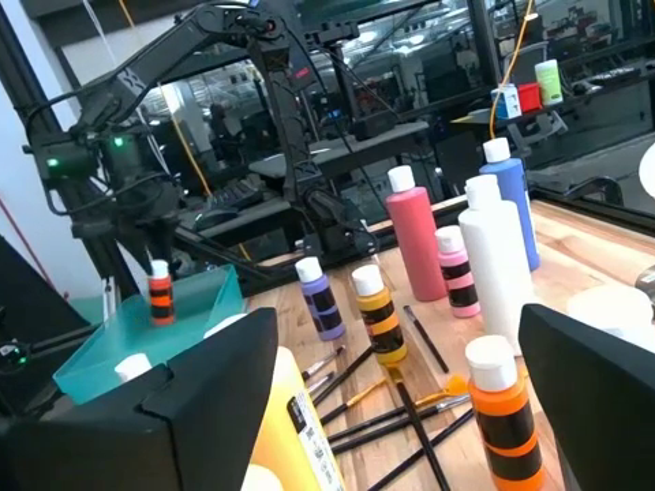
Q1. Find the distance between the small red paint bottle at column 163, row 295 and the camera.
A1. Approximately 675 mm.

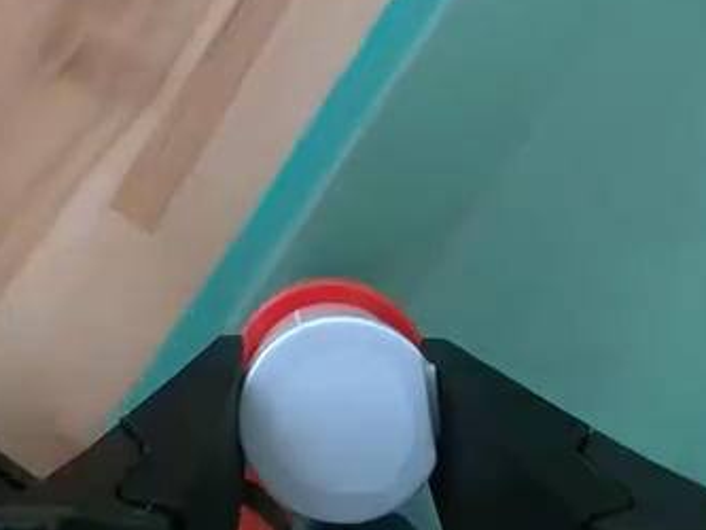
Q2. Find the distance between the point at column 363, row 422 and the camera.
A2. Approximately 90 mm.

